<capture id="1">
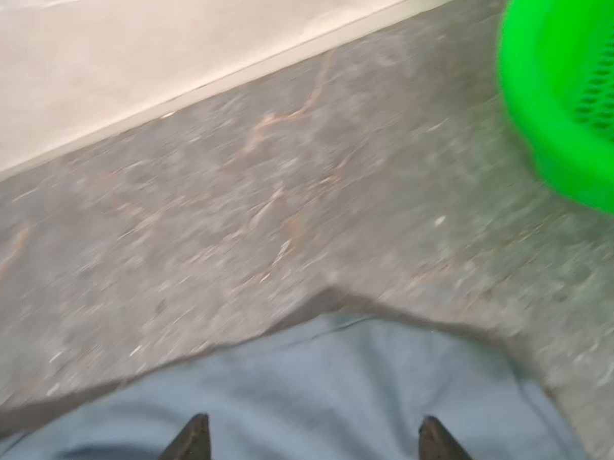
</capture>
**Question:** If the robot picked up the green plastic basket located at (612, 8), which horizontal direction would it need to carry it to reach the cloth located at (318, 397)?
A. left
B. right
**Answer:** A.

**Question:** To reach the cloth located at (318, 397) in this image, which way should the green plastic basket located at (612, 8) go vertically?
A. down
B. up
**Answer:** A.

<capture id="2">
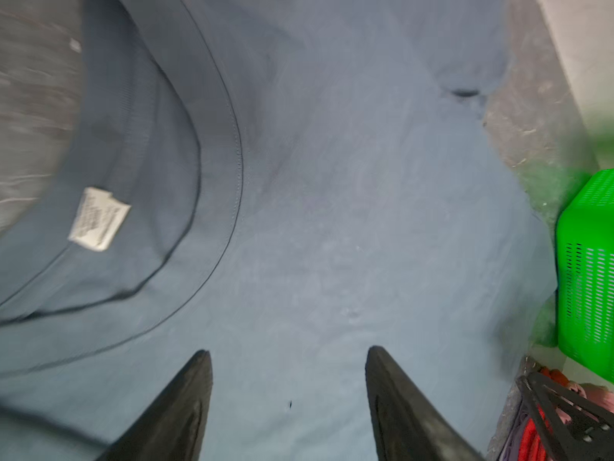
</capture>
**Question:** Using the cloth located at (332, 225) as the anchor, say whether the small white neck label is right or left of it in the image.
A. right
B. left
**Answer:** B.

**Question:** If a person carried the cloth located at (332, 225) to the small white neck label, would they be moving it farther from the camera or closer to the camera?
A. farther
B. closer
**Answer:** B.

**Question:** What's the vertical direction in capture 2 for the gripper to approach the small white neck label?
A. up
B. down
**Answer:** A.

